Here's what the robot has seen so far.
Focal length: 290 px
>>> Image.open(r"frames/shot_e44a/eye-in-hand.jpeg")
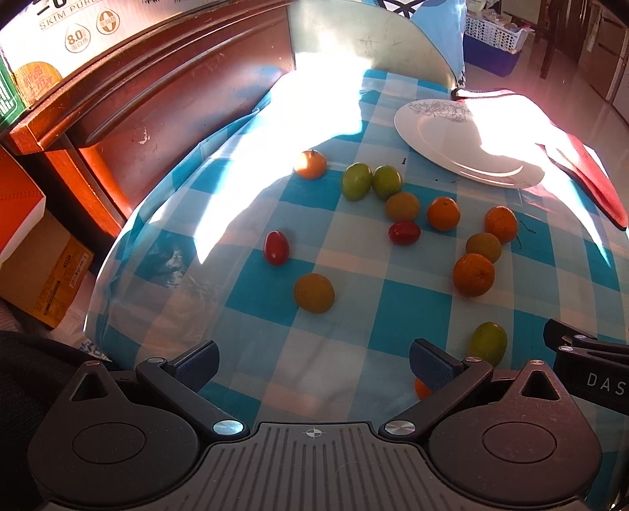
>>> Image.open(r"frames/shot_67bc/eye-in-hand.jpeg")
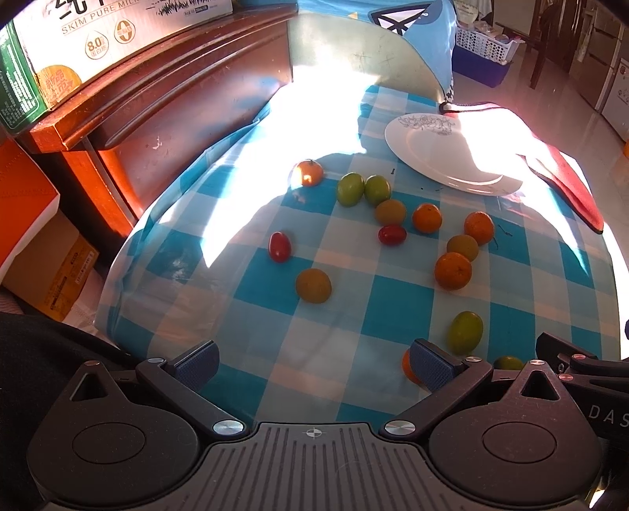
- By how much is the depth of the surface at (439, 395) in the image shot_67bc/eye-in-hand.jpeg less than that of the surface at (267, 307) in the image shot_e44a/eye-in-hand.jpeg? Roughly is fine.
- 15 cm
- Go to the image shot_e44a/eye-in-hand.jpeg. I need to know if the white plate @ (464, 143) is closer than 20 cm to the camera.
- no
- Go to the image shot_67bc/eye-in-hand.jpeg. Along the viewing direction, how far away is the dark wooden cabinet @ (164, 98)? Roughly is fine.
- about 25 cm
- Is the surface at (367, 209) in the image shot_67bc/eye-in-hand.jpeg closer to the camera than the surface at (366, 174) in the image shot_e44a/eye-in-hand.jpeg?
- no
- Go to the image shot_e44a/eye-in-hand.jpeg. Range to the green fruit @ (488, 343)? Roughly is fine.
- about 17 cm
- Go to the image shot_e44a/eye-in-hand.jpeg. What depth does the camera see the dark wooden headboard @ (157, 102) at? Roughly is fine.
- about 23 cm
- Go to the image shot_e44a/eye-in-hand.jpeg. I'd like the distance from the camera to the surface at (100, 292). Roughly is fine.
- about 23 cm
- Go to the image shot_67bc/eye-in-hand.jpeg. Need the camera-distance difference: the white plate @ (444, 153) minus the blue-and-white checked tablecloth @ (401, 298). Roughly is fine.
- about 11 cm
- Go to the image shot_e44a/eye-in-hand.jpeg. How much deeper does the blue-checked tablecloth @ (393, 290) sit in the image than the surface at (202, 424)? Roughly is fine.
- about 16 cm
